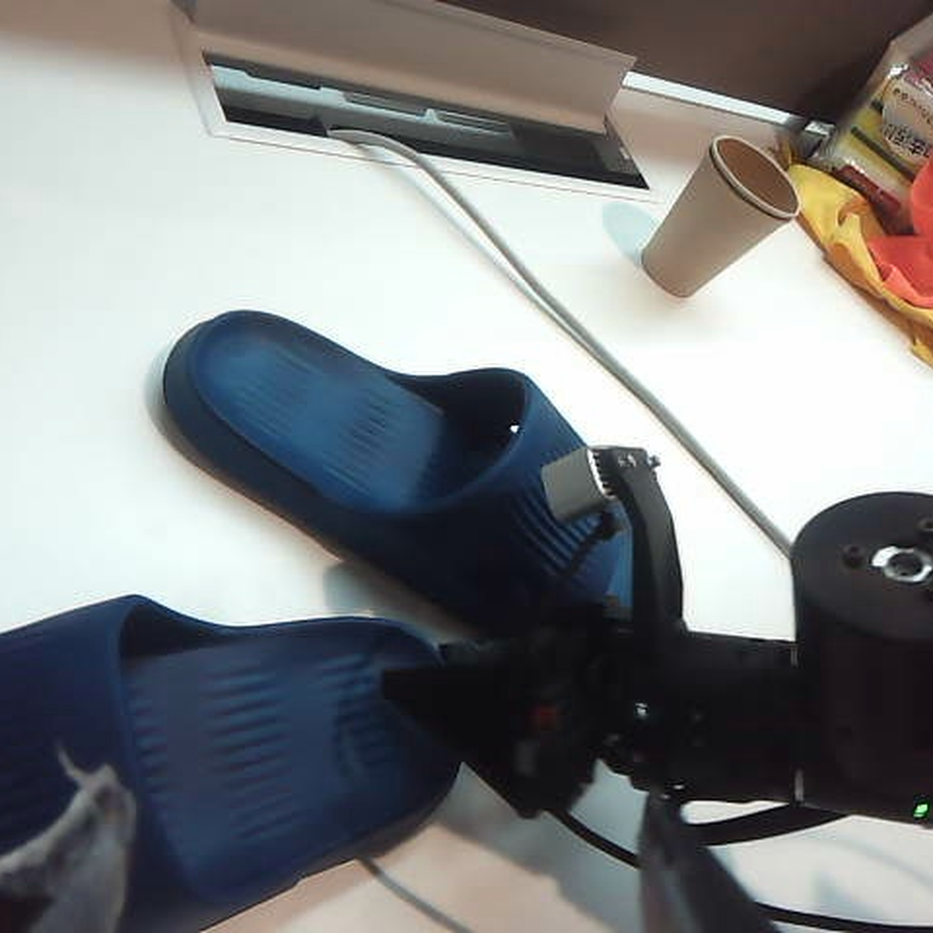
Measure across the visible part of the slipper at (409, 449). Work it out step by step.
Physical size ≈ 22.7 cm
Edges: (196, 328), (615, 566)
Size in the image = √((615 − 196)² + (566 − 328)²) = 482 px
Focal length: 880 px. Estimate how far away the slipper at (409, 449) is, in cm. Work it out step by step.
Distance = focal length × physical size / size in the image = 880 × 22.7 / 482 = 41.4 cm
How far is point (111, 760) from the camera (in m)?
0.252
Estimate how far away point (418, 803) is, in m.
0.343
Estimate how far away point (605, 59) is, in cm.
73.0
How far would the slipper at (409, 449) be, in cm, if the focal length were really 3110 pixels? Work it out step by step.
Distance = focal length × physical size / size in the image = 3110 × 22.7 / 482 = 146.5 cm
